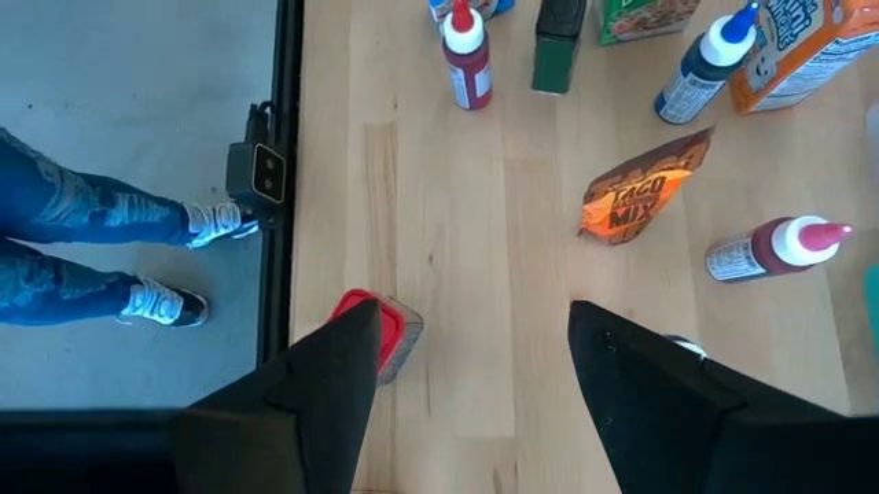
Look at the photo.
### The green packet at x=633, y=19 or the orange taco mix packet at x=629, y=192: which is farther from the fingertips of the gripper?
The green packet.

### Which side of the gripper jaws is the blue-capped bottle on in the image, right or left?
Right.

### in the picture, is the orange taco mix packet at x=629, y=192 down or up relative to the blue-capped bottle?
Down.

